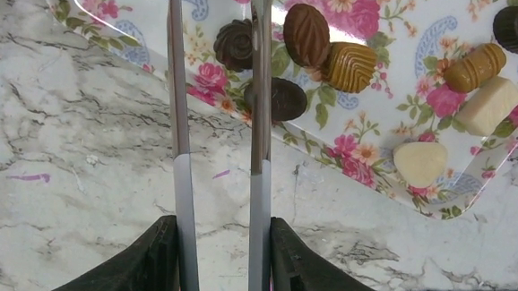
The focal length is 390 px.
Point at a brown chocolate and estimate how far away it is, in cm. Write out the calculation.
Position in the image: (480, 65)
Edge pixels: (466, 55), (483, 80)
Size in pixels = √((483 - 466)² + (80 - 55)²) = 30 px
Physical size ≈ 1.8 cm
Depth = focal length × physical size / size in pixels = 390 × 1.8 / 30 = 23.4 cm
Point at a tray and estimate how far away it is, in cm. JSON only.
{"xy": [411, 6], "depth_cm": 22.9}
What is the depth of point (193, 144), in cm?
24.9
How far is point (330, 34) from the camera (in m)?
0.230
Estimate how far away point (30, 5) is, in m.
0.214
